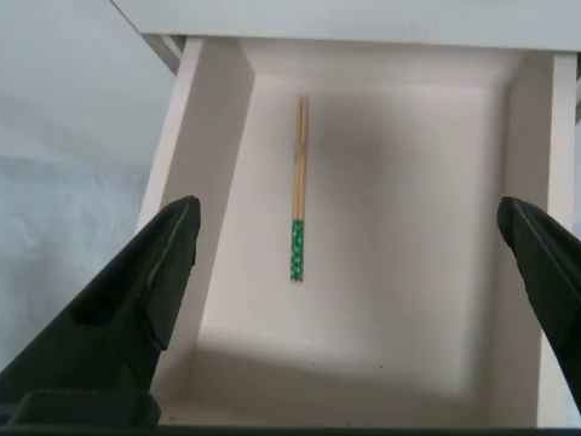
Tell me the distance from the viewpoint to the chopsticks at pixel <297, 195>. [cm] Round it. Write numbers in words. Forty-eight centimetres.
depth check: the spot at <45, 212> beyond the drawer at pixel <421, 242>? Write 1 for yes and 0 for no. 1
How distant is the chopsticks at pixel <297, 195> from the spot at <485, 355> (cm)? Round it. Write numbers in words. Twenty-seven centimetres.
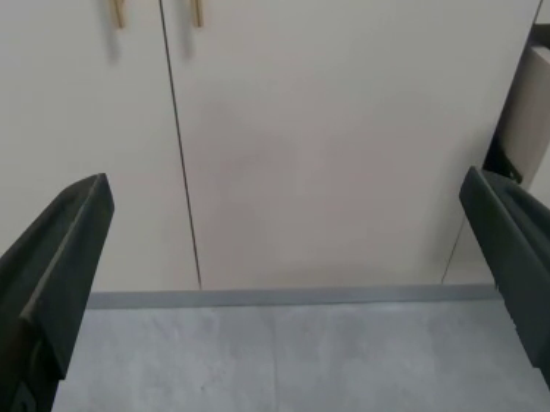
Tell me the distance from the viewpoint to the grey floor tiles at pixel <270, 377>. [cm] Round it. Write numbers in words. Seventy-six centimetres.
depth check: the spot at <150, 389> beyond the double cabinet doors at pixel <343, 129>? Write 1 for yes and 0 for no. 1
How distant is the grey floor tiles at pixel <270, 377> from the double cabinet doors at pixel <343, 129> (cm)? Round it. Write numbers in words. Forty-two centimetres.
